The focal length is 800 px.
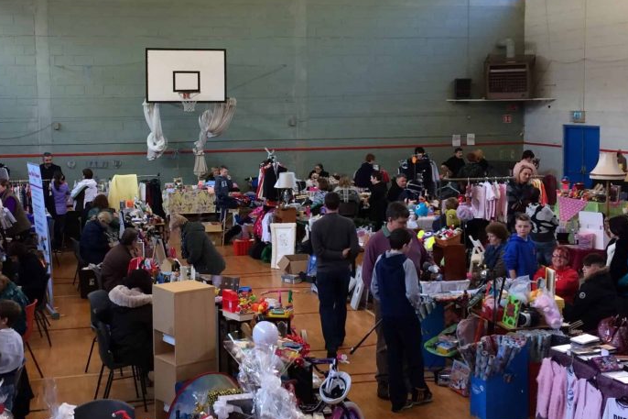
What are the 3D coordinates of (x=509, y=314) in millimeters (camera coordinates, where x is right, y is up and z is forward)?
(1520, -809, 6391)

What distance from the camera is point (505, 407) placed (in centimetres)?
636

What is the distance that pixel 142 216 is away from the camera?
10.5 meters

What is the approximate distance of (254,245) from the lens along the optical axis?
41.6 feet

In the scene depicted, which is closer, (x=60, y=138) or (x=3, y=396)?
(x=3, y=396)

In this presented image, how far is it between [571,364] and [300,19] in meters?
12.4

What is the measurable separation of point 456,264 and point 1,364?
5421 millimetres

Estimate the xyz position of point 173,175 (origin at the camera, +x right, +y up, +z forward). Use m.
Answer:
(-2.93, 0.71, 16.53)

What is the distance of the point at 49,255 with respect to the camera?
9.10 metres

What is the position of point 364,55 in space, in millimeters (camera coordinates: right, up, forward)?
(1104, 3358, 17408)

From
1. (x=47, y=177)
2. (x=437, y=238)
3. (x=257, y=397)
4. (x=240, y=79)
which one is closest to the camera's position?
(x=257, y=397)

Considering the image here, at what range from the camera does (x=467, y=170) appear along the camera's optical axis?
648 inches

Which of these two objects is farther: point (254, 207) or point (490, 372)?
point (254, 207)

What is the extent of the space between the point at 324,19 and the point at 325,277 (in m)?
10.9

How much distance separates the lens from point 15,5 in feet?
49.9

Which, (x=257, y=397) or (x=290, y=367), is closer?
(x=257, y=397)

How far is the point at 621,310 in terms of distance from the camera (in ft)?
21.2

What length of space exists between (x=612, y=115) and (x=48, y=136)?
434 inches

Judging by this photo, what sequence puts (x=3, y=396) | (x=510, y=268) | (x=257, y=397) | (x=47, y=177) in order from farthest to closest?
1. (x=47, y=177)
2. (x=510, y=268)
3. (x=3, y=396)
4. (x=257, y=397)

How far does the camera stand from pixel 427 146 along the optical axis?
1807 centimetres

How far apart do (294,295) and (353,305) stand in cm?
90

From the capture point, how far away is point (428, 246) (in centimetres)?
939

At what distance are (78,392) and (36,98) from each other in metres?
10.1
